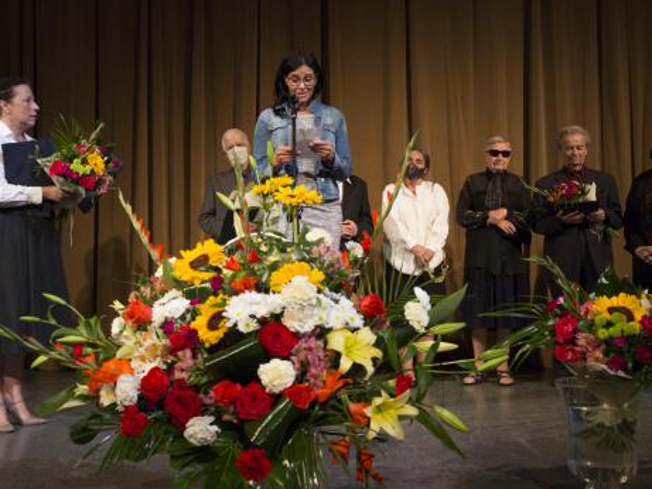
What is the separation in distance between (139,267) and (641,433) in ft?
12.9

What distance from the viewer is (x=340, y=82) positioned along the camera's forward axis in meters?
6.11

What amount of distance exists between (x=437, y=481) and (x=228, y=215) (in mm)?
2675

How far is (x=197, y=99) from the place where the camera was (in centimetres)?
627

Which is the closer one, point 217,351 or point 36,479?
point 217,351

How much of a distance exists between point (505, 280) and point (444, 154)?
1264mm

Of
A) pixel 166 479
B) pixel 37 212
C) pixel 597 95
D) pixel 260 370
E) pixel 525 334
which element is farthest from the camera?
pixel 597 95

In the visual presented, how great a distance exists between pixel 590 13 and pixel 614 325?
4.23 meters

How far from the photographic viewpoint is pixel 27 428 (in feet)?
12.2

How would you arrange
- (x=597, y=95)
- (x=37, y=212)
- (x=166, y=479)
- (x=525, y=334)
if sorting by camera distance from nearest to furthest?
(x=525, y=334), (x=166, y=479), (x=37, y=212), (x=597, y=95)

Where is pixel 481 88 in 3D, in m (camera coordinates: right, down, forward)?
(1.05, -1.05, 5.99)

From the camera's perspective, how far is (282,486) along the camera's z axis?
68.4 inches

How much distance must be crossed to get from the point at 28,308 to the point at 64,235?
297 centimetres

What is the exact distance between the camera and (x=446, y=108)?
6003 mm

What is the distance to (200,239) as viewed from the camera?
6244mm

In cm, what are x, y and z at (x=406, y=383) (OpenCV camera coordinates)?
(16, 27, 173)

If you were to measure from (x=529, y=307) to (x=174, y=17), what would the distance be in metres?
4.64

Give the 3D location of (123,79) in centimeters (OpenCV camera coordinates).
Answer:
(-145, -118, 645)

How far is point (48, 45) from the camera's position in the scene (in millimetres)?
6550

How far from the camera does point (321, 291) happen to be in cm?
183

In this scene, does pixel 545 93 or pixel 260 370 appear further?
pixel 545 93

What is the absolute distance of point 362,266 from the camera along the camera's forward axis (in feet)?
6.61

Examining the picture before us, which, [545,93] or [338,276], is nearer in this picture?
[338,276]
